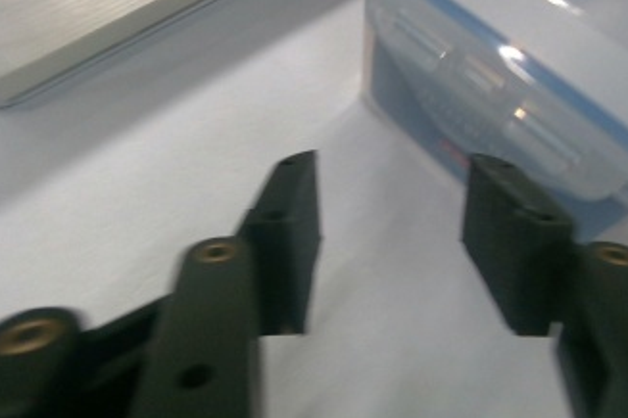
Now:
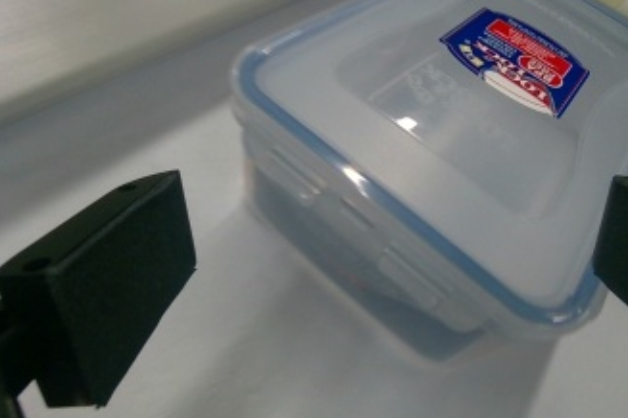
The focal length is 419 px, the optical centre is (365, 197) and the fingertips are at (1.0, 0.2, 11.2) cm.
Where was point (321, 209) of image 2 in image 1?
[446, 75]
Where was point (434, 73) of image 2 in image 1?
out of view
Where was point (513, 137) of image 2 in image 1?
out of view
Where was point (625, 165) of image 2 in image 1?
out of view
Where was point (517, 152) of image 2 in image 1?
out of view
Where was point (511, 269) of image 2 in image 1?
out of view
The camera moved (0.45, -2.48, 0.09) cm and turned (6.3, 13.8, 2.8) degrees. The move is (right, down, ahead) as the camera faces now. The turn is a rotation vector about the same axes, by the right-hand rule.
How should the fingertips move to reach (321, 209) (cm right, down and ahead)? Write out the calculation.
Same point in image 1: (446, 75)
Lens distortion: small
Without the rotation = (446, 75) rotated by (-6.3, -13.8, -2.8) degrees = (339, 124)
Shift in y = 124 − 209 = -85 px
Pixels from centre = 124 − 197 = -73 px
Depth = (focal length × move down − pixels from centre × move ahead) / shift = (419 × (-2.48) − (-73) × 0.09) / (-85) = (-1039.12 − (-6.57)) / (-85) = -1032.55 / (-85) = 12.1 cm
Right of the camera = (x − centre x) × depth / focal length = (321 − 365) × 12.1 / 419 = -1.3 cm
Down from the camera = (y − centre y) × depth / focal length = (209 − 197) × 12.1 / 419 = 0.3 cm
Offset = (right, down, depth) − fingertips = (-1.3, 0.3, 12.1) − (1.0, 0.2, 11.2) = (-2.3, 0.1, 0.9) cm
Would closing now pinch that exact spot? maybe
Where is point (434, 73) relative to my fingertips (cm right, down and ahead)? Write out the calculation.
Same point in image 1: out of view, so can't triangulate
Estimated depth ≈ 14.3 cm
Right of the camera = (x − centre x) × depth / focal length = (434 − 365) × 14.3 / 419 = 2.4 cm
Down from the camera = (y − centre y) × depth / focal length = (73 − 197) × 14.3 / 419 = -4.2 cm
Offset = (right, down, depth) − fingertips = (2.4, -4.2, 14.3) − (1.0, 0.2, 11.2) = (1.4, -4.4, 3.1) cm
Would closing now pinch that exact spot? no
